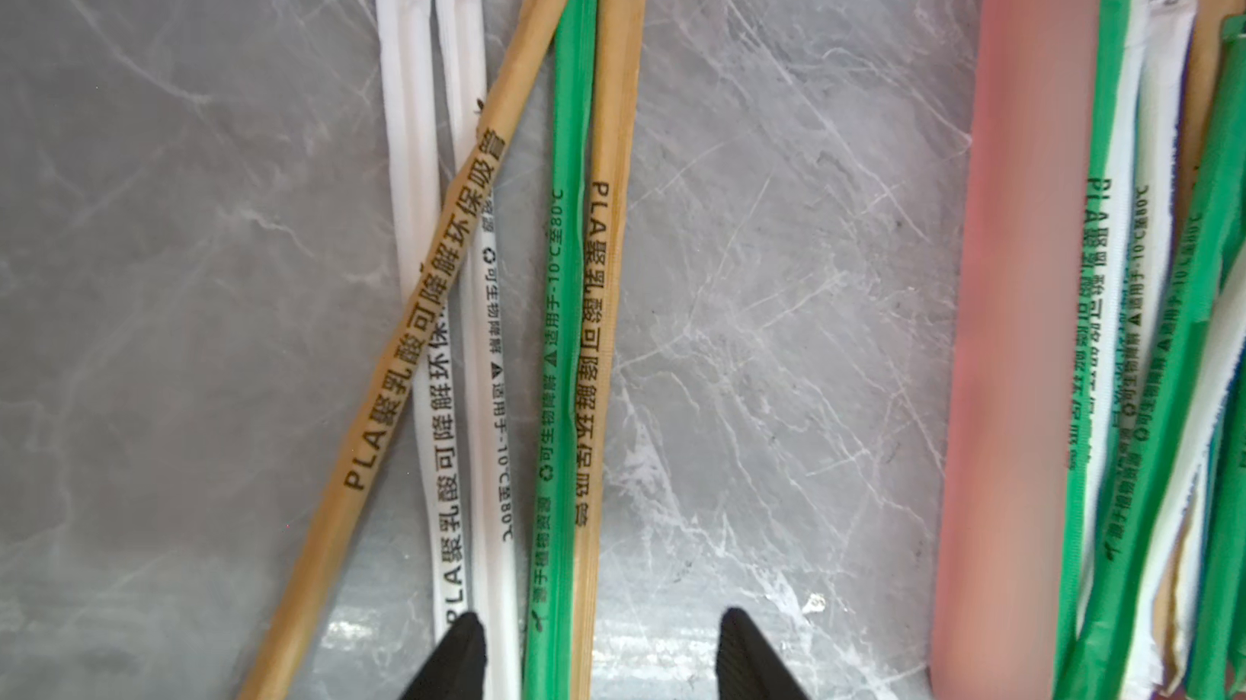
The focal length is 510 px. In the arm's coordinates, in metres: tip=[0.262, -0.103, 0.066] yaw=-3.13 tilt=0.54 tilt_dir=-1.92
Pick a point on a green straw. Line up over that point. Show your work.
Green straw: at (552, 567)
Spot straight below the gripper: (573, 552)
Gap right in the picture ≈ -0.006 m
Gap up in the picture ≈ -0.003 m
Picture right, in the arm's axes = (cos(yaw), sin(yaw)) = (cos(-3.13), sin(-3.13)) = (-1.000, -0.012)
Picture up, in the arm's axes = (-sin(yaw), cos(yaw)) = (0.012, -1.000)
Move = gap right * picture right + gap up * picture up = -0.006 * (-1.000, -0.012) + (-0.003) * (0.012, -1.000) = (0.006, 0.003) m
Goal = tip + move = (0.262, -0.103) + (0.006, 0.003) = (0.268, -0.100) m
Length of the move = sqrt(0.006^2 + 0.003^2) = 0.007 m
Lined up before moving (within 0.02 m)? 0.007 < 0.02, so yes
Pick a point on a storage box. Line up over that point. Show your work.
Storage box: at (1029, 91)
Spot straight below the gripper: (573, 552)
Gap right in the picture ≈ 0.133 m
Gap up in the picture ≈ 0.123 m
Picture right, in the arm's axes = (cos(yaw), sin(yaw)) = (cos(-3.13), sin(-3.13)) = (-1.000, -0.012)
Picture up, in the arm's axes = (-sin(yaw), cos(yaw)) = (0.012, -1.000)
Move = gap right * picture right + gap up * picture up = 0.133 * (-1.000, -0.012) + 0.123 * (0.012, -1.000) = (-0.132, -0.125) m
Goal = tip + move = (0.262, -0.103) + (-0.132, -0.125) = (0.130, -0.228) m
Length of the move = sqrt((-0.132)^2 + (-0.125)^2) = 0.182 m
Lined up before moving (within 0.02 m)? 0.182 >= 0.02, so no
